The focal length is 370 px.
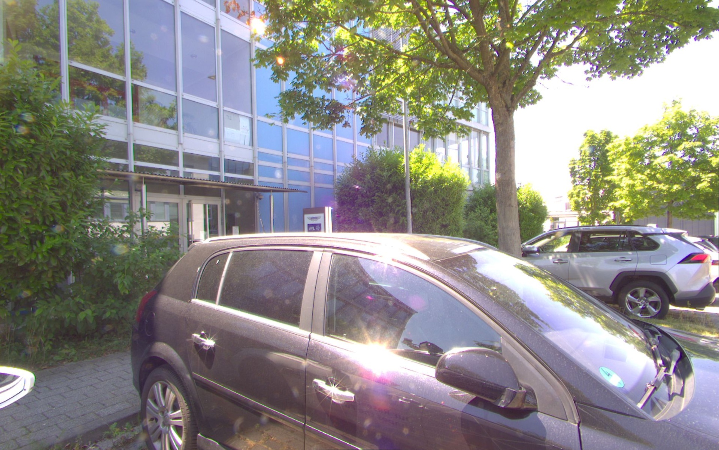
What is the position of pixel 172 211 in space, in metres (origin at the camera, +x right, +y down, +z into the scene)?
(-7.08, -0.73, 13.89)

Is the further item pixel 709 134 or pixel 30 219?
pixel 709 134

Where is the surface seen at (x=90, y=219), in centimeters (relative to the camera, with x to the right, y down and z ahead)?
(-367, -16, 501)

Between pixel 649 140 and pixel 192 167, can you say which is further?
pixel 649 140

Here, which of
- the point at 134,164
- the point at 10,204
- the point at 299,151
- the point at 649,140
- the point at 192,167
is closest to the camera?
the point at 10,204

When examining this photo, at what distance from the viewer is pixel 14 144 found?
3.74 metres

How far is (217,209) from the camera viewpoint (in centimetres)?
1287

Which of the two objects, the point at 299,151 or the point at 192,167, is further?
the point at 299,151

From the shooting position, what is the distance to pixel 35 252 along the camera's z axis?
156 inches

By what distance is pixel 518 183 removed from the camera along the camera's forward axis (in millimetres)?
5106

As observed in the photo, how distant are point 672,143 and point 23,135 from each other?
25.5 m

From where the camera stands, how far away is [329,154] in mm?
14077

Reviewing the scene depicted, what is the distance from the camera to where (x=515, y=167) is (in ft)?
16.9

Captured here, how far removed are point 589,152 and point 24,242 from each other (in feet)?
93.8

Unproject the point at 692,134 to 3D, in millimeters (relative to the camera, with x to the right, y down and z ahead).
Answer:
(17183, -4823, 18996)

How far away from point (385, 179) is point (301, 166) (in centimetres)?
372

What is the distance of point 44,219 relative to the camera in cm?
415

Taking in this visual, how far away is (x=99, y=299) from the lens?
193 inches

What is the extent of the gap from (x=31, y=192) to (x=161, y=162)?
7341 mm

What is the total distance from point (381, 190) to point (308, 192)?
7.17 feet

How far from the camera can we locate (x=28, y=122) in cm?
407

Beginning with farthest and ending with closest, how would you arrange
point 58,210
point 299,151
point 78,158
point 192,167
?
point 299,151 → point 192,167 → point 78,158 → point 58,210

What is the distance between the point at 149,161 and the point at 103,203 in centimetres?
614
